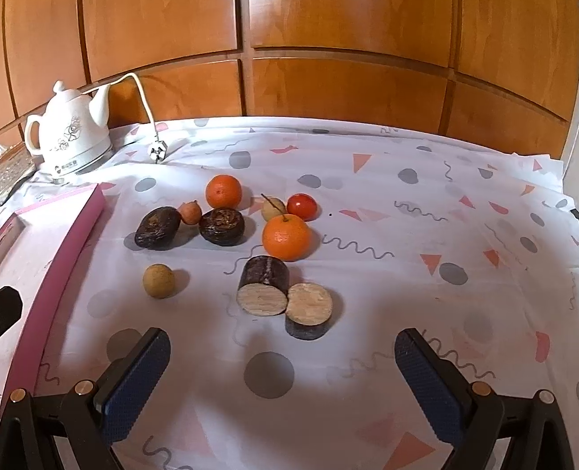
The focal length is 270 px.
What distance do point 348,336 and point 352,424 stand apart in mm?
62

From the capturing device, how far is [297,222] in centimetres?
22.5

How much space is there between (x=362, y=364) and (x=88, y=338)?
19.8cm

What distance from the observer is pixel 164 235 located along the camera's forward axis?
224mm

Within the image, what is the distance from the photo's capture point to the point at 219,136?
0.461 meters

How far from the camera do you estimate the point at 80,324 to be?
0.163 meters

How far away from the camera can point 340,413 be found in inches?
5.15

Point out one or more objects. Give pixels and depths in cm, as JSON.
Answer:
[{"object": "round longan", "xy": [159, 280], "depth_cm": 18.6}, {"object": "kettle", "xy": [70, 138], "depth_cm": 34.9}]

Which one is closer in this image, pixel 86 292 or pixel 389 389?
pixel 389 389

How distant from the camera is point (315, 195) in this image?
31.5 cm

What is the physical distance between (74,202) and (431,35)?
631 mm

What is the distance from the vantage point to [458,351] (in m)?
0.157

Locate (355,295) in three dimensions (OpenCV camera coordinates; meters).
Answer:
(0.050, 0.046, 0.202)

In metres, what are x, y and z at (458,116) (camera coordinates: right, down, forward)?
(0.333, -0.236, 0.427)

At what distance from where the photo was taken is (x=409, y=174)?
34.7cm

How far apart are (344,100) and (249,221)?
1.066 feet

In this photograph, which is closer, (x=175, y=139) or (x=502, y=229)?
(x=502, y=229)
